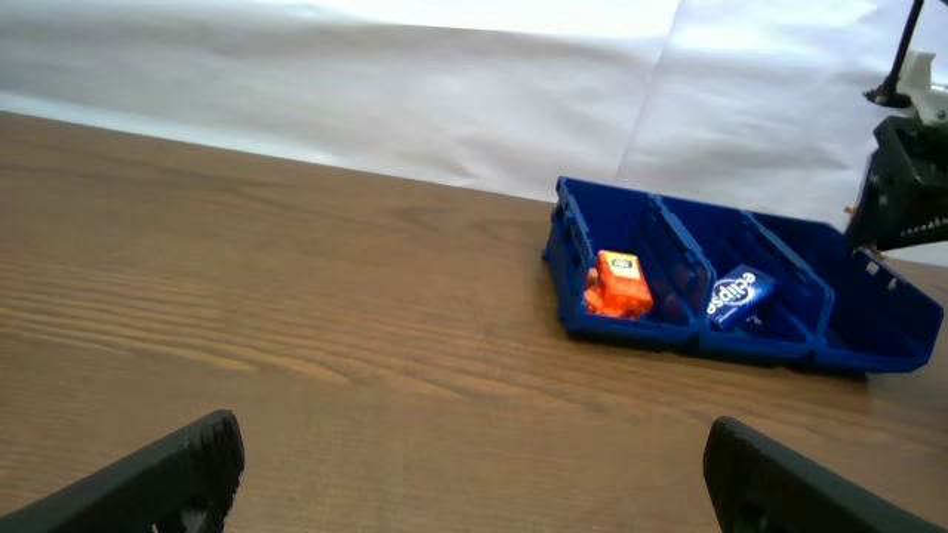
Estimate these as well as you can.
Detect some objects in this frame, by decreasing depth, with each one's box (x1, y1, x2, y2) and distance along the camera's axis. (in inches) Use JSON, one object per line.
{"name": "blue plastic bin", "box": [544, 178, 944, 372], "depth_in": 18.3}
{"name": "blue gum pack", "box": [707, 265, 778, 330], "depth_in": 15.9}
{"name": "orange snack packet", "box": [584, 250, 653, 318], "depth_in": 15.4}

